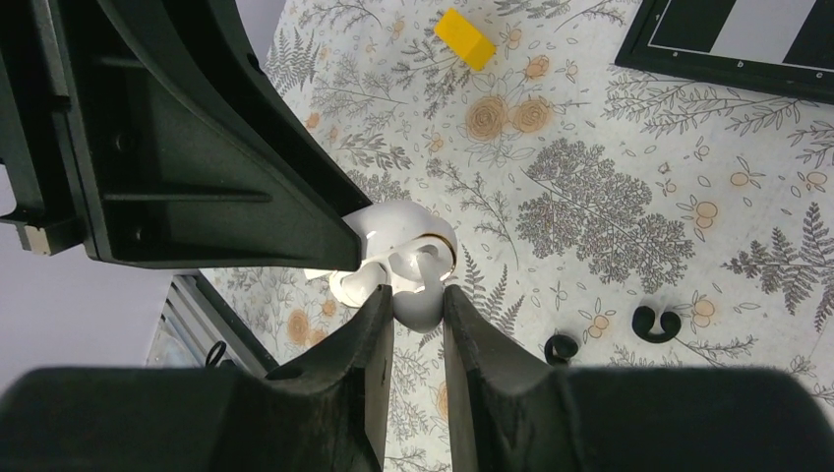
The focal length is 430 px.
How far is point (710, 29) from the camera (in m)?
0.250
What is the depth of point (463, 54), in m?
0.351
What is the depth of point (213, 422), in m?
0.031
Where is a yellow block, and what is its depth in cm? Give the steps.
Position in the image: (464, 39)
Endpoints: (454, 51), (475, 28)
Size in pixels = √((475 − 454)² + (51 − 28)²) = 31 px
Physical size ≈ 2.4 cm
Distance = focal length × physical size ÷ size in pixels = 430 × 2.4 ÷ 31 = 33.3 cm
